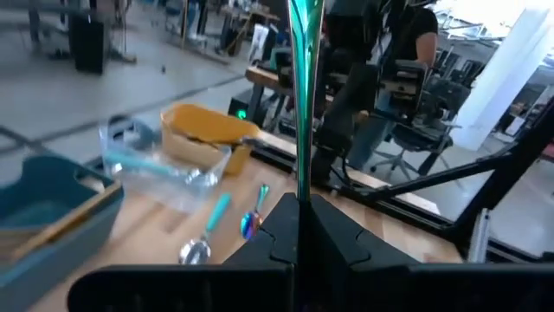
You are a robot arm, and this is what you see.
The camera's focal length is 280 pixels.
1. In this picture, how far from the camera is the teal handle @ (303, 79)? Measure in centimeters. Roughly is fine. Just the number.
9
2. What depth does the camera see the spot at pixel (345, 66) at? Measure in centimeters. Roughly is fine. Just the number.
34
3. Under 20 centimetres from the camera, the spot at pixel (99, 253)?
No.
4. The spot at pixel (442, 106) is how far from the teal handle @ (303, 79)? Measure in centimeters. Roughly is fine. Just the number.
167
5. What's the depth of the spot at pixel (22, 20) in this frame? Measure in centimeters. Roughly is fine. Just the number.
311
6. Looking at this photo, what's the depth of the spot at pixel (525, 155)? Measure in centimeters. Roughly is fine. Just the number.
55
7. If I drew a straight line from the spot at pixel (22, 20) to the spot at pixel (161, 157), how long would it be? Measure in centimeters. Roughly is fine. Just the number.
395
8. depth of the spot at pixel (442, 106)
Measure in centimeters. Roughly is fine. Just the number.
149
